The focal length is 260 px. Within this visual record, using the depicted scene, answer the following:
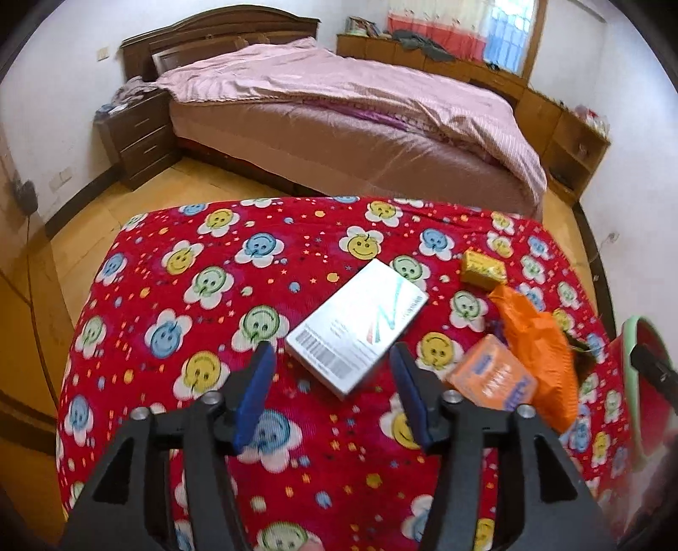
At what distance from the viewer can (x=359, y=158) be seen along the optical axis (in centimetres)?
81.1

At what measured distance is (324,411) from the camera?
0.468ft

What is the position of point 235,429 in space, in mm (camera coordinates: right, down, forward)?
(-30, 45, 65)

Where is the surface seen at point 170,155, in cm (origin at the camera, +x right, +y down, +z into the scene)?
(-105.1, -79.3, 127.2)

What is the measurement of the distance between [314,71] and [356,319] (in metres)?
1.505

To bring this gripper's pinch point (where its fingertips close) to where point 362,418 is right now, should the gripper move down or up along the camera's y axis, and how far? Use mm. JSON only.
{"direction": "down", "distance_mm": 49}

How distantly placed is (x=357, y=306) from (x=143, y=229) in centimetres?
24.1

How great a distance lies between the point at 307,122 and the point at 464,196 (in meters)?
0.593

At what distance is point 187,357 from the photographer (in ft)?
0.504

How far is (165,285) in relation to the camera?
0.607 feet

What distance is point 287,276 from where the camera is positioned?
0.201 meters

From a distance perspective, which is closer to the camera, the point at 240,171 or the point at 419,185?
the point at 419,185

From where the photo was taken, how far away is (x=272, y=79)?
0.898 meters

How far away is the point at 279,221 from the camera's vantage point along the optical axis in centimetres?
23.7

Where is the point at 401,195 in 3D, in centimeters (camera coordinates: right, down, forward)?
(21.8, -28.4, 82.2)

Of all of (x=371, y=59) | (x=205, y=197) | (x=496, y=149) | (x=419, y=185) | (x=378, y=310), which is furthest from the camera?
(x=371, y=59)

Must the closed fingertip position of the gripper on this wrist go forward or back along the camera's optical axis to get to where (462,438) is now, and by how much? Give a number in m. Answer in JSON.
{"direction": "back", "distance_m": 0.074}

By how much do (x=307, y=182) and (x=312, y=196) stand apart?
0.223 feet

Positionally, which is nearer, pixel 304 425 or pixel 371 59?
pixel 304 425

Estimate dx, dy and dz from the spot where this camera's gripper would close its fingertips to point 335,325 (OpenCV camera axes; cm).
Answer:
(0.0, -0.7, 2.6)

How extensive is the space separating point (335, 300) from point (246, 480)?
0.127 meters

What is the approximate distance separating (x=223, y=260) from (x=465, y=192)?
73.8cm

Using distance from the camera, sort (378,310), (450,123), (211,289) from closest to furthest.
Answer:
(378,310) → (211,289) → (450,123)

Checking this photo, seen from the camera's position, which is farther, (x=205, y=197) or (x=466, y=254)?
(x=205, y=197)

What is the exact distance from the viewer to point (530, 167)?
0.560 metres

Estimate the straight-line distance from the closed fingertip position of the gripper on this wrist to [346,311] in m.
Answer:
0.036

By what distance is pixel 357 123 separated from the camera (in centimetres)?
75.0
